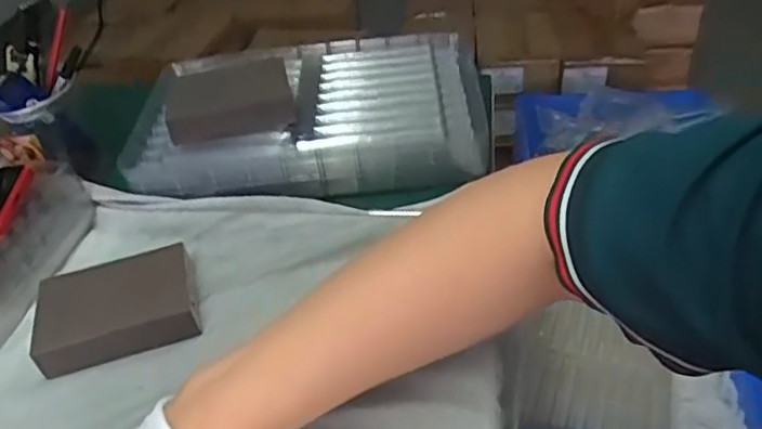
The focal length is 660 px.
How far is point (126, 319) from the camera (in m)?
0.426
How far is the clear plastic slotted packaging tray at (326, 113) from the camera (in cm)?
57.3
